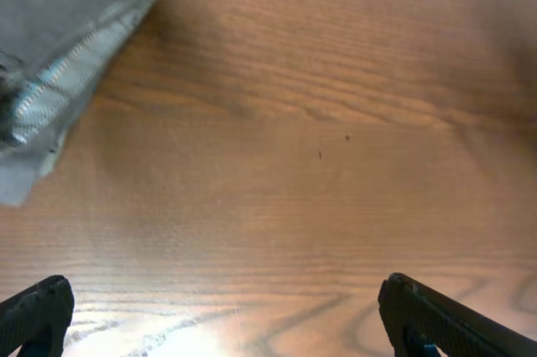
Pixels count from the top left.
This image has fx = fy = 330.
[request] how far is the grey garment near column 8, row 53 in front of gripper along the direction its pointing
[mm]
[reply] Approximately 124mm.
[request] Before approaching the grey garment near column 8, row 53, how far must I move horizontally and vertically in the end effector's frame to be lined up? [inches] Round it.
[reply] 5in left, then 2in up.
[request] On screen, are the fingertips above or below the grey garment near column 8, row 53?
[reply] Below.
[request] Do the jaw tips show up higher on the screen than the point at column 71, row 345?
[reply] Yes.
